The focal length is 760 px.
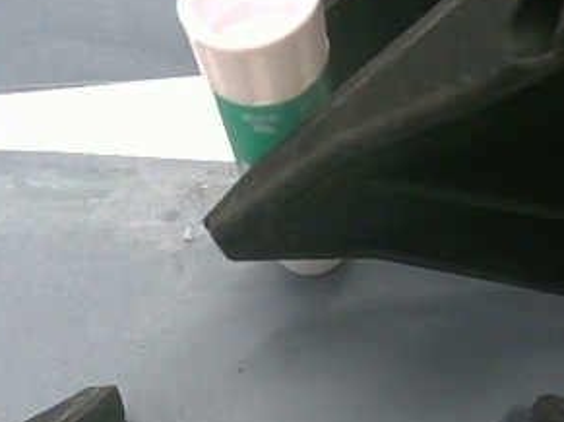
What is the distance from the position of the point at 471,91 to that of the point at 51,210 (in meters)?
0.12

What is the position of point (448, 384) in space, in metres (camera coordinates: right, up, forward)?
(0.034, -0.036, 0.152)

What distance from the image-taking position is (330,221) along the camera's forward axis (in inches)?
5.12

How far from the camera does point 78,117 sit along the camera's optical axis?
0.640 feet

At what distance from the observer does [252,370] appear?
0.511ft

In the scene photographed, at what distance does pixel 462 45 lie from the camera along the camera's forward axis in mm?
90

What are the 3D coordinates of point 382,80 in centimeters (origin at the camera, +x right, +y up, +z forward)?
(1.3, 1.7, 10.3)

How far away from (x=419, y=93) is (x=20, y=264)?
0.11 m

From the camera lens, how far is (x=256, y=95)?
0.11 meters

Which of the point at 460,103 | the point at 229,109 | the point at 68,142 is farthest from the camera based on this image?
the point at 68,142

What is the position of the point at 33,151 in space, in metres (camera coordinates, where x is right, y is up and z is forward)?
(-0.059, 0.014, 0.190)

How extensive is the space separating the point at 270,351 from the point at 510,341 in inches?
2.01

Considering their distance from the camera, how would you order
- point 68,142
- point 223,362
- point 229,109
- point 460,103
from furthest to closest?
point 68,142
point 223,362
point 229,109
point 460,103

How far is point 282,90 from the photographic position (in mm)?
112

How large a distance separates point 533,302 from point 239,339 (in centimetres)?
6.4

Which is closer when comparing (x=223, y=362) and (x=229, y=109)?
(x=229, y=109)

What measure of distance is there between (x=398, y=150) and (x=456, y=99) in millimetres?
19

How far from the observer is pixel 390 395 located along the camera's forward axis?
5.95 inches

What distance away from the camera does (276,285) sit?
166mm

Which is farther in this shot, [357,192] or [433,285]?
[433,285]

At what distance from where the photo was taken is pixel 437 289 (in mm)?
164

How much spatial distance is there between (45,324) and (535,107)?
0.11m

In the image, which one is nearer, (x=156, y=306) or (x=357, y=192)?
(x=357, y=192)
